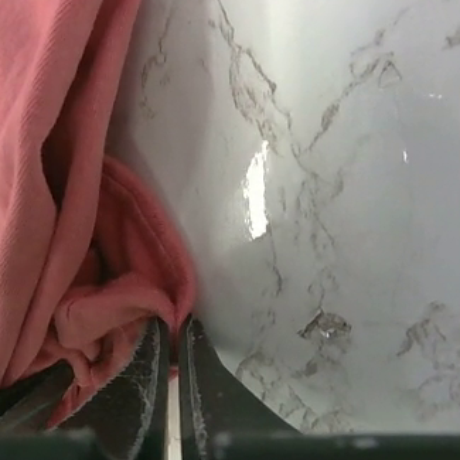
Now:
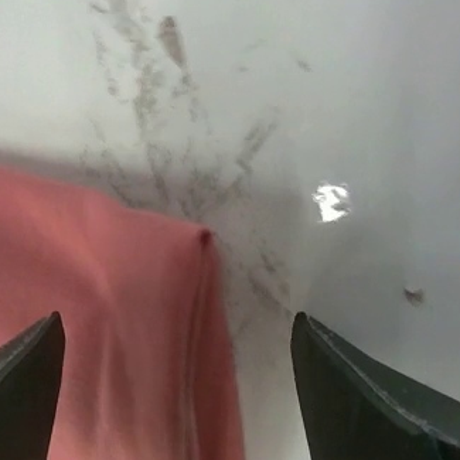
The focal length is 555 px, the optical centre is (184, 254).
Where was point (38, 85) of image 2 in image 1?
out of view
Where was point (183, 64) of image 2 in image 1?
out of view
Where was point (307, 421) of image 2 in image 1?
on the gripper
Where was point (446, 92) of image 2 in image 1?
out of view
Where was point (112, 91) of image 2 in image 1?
out of view
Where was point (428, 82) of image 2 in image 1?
out of view
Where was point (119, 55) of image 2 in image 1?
out of view
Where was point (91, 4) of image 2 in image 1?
out of view
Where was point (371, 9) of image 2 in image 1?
out of view
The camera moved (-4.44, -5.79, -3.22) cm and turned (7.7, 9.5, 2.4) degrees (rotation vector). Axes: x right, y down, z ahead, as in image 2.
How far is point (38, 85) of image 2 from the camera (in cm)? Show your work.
In image 1: out of view, so can't triangulate
Depth ≈ 19.3 cm
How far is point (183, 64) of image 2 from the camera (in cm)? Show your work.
In image 1: out of view, so can't triangulate
Depth ≈ 15.8 cm
